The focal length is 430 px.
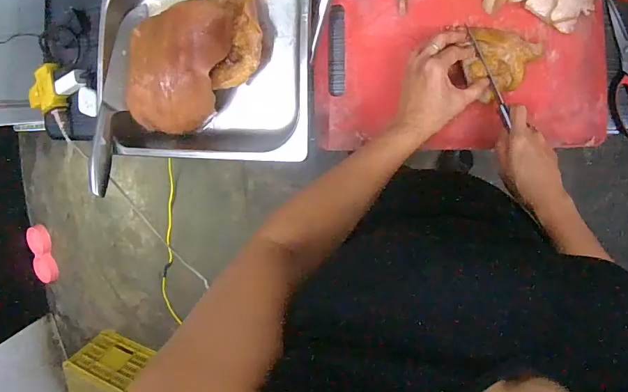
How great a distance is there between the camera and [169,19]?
48.3 centimetres

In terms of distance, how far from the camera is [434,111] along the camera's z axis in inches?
17.42

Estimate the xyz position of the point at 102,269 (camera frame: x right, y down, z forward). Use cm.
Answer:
(-92.1, 35.0, 168.7)

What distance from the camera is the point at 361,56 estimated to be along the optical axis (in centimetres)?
52.1

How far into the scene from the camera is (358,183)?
41.2 cm

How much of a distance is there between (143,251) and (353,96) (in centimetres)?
133.1

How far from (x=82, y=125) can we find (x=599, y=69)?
31.04 inches

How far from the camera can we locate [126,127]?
0.574 metres

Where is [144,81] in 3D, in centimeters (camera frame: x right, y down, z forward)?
(-22.2, -13.7, 50.6)

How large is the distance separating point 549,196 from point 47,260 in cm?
205.0

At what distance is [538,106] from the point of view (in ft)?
1.599

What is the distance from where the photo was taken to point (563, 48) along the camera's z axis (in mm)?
464

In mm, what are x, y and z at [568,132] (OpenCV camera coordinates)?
(331, -74, 486)

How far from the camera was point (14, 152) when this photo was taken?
1650mm

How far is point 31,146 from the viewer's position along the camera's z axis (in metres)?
1.648
